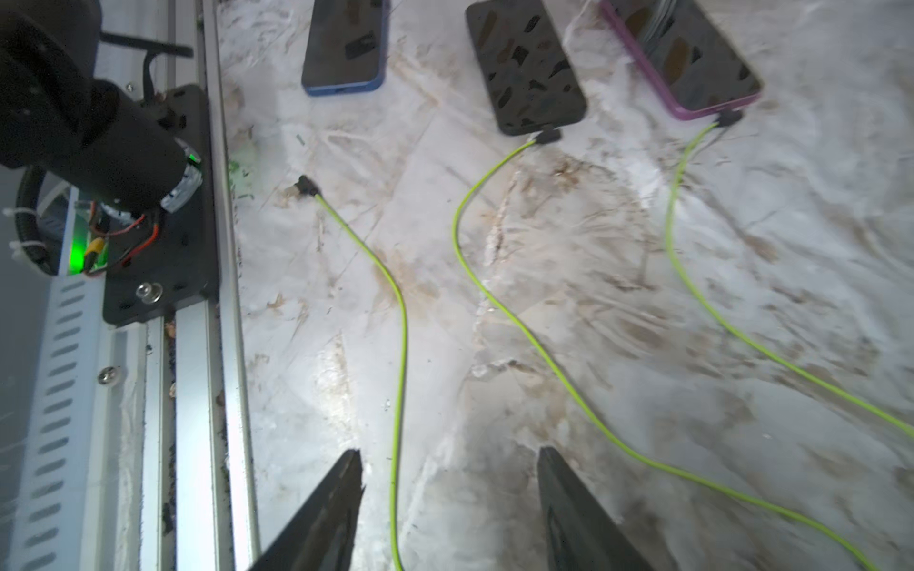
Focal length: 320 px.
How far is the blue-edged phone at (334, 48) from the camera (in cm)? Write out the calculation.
Real size ~ 7.5 cm
Edges: (306, 48), (385, 48)
Apparent size = 385 - 306 = 79 px
Depth = focal length * real size / apparent size = 320 * 7.5 / 79 = 30.4 cm
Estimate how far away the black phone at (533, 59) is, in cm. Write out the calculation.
Real size ~ 7.0 cm
Edges: (483, 76), (563, 50)
Apparent size = sqrt((563 - 483)**2 + (76 - 50)**2) = 84 px
Depth = focal length * real size / apparent size = 320 * 7.0 / 84 = 26.7 cm
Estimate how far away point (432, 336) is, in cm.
19.7
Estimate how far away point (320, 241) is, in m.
0.227
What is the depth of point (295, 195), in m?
0.242
